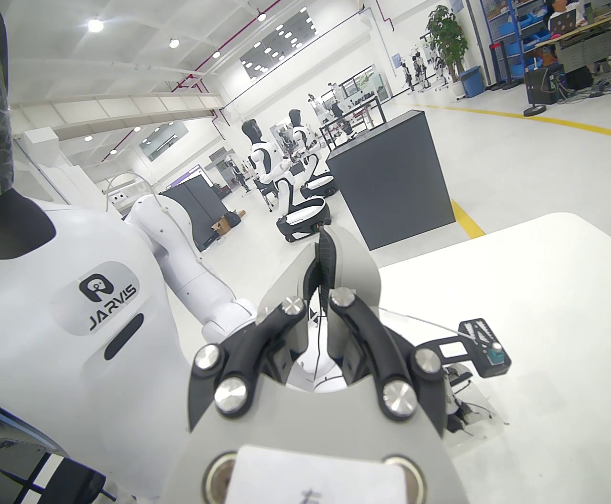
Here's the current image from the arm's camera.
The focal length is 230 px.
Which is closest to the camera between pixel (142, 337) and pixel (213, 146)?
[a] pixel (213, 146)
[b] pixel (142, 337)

[b]

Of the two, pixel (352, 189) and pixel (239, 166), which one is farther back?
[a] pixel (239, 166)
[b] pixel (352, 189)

[a]

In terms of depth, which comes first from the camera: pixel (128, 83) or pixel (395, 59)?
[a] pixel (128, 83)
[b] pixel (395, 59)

[a]

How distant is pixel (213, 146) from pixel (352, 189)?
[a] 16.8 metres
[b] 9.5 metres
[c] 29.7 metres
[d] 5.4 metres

[d]

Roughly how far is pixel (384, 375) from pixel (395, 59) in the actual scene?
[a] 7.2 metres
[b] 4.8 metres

[a]

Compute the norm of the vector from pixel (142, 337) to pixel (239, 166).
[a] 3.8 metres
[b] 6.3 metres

[b]

